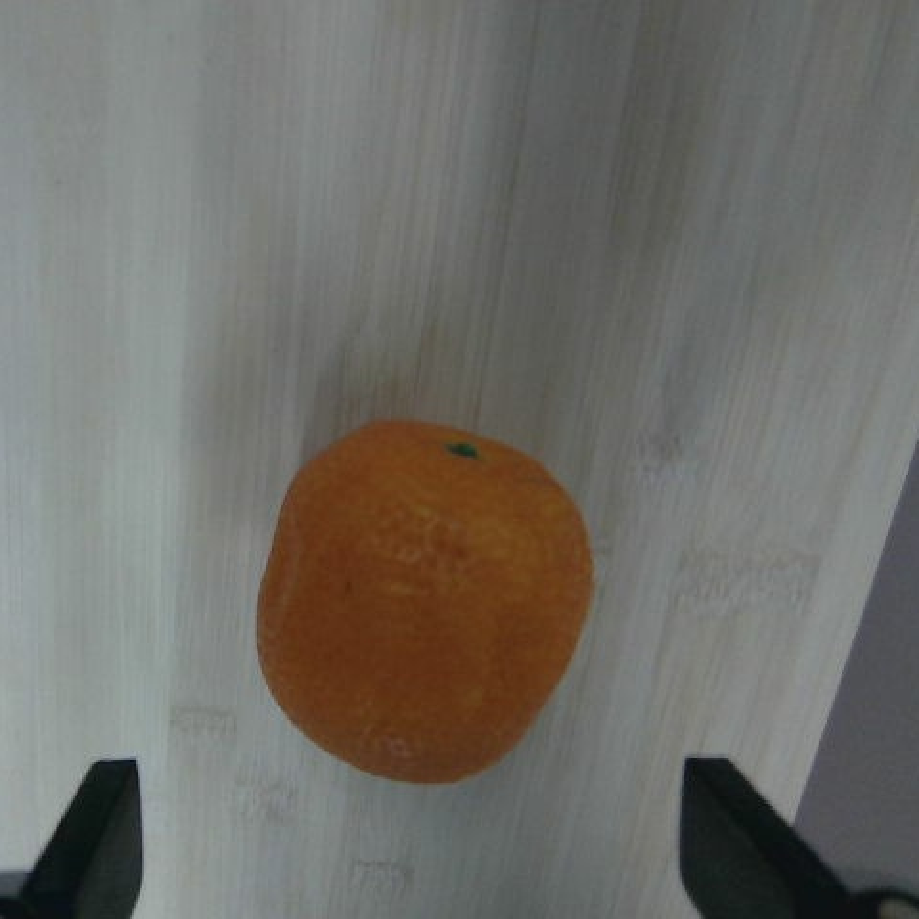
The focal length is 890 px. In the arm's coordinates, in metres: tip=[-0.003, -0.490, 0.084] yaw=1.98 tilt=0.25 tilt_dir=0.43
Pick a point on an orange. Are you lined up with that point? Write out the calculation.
Orange: pixel (429, 579)
Spot straight below the gripper: (400, 755)
Offset right in the image ≈ 0.005 m
Offset up in the image ≈ 0.035 m
Image right, in the arm's axes = (cos(yaw), sin(yaw)) = (cos(1.98), sin(1.98)) = (-0.398, 0.917)
Image up, in the arm's axes = (-sin(yaw), cos(yaw)) = (-0.917, -0.398)
Move = offset right × image right + offset up × image up = 0.005 × (-0.398, 0.917) + 0.035 × (-0.917, -0.398) = (-0.034, -0.009) m
Target = tip + move = (-0.003, -0.490) + (-0.034, -0.009) = (-0.037, -0.499) m
Distance to move = √((-0.034)² + (-0.009)²) = 0.035 m
Lined up (within 0.02 m)? 0.035 ≥ 0.02, so no
